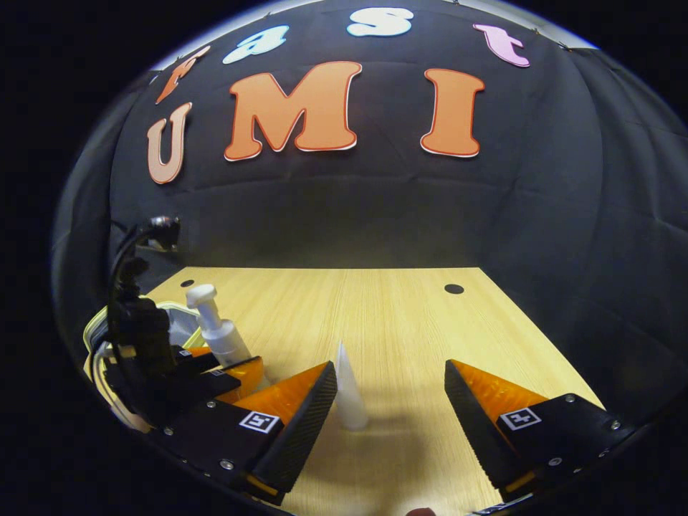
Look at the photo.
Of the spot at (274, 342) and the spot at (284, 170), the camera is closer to the spot at (274, 342).
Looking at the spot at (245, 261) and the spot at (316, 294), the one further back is the spot at (245, 261).
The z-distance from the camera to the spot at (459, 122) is 17 inches.
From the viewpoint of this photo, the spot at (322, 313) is 20 inches away.
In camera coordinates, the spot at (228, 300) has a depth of 22 inches.
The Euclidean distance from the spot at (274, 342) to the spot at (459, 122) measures 28 inches.
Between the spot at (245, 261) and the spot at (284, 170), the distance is 14 inches.
